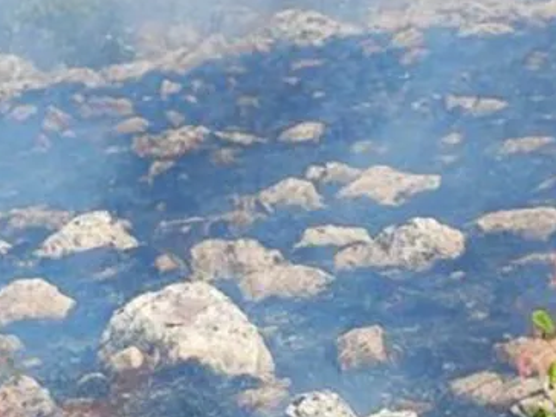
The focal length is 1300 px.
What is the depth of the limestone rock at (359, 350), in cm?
828.9
